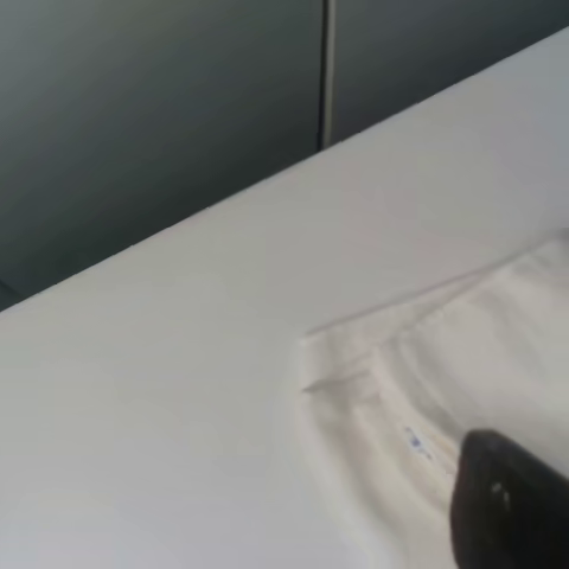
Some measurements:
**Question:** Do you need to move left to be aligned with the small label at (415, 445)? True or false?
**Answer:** false

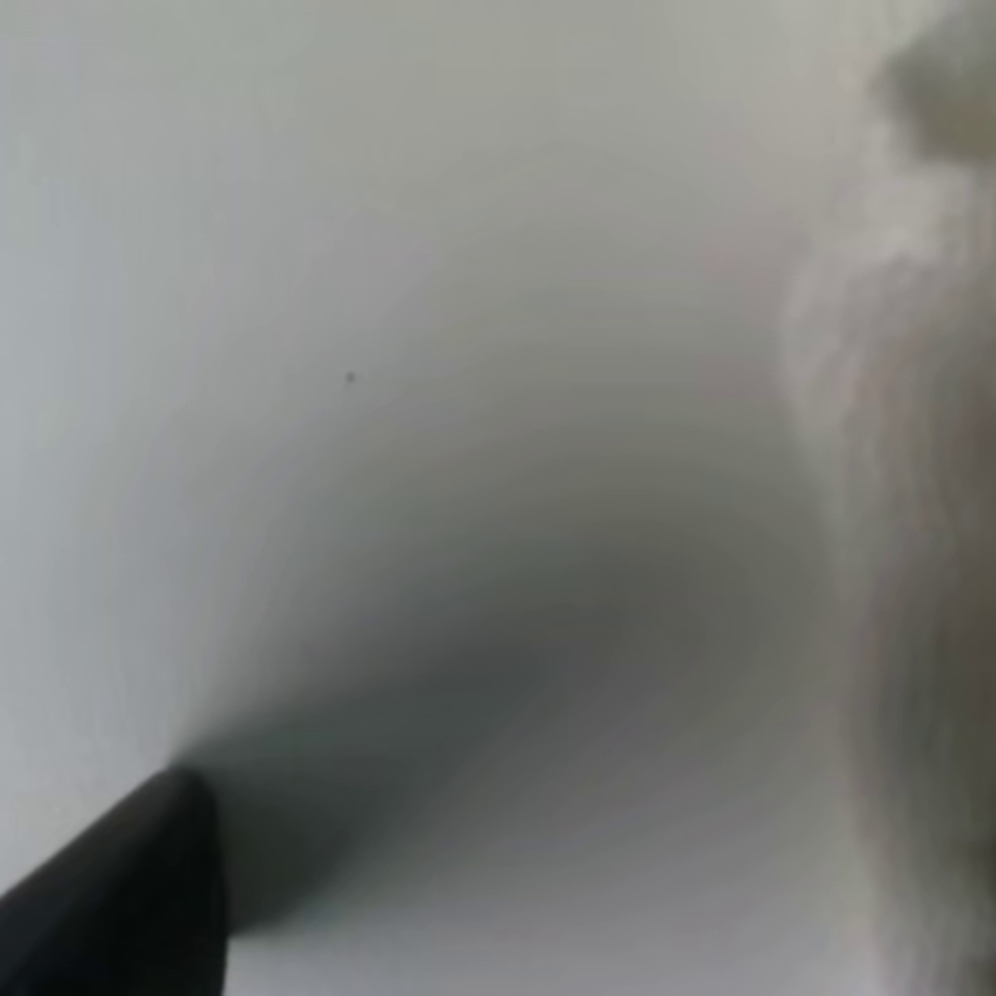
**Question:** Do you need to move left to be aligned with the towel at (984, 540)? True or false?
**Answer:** false

